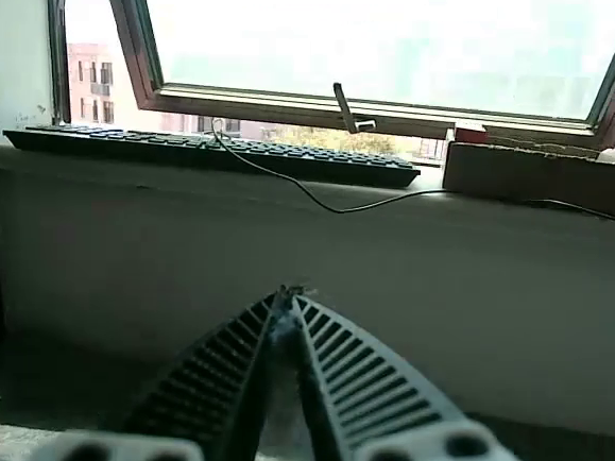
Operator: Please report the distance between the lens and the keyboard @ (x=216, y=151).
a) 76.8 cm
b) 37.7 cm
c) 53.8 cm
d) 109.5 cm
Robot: c)
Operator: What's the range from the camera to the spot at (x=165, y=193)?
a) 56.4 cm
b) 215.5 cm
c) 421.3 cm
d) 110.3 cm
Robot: a)
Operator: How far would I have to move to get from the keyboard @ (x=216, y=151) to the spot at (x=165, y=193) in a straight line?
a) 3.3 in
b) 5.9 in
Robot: a)
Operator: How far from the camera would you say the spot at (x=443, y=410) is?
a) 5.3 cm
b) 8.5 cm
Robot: b)
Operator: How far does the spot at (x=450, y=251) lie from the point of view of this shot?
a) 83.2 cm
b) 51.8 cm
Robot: b)
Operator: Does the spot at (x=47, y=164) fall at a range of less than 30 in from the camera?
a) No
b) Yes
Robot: b)
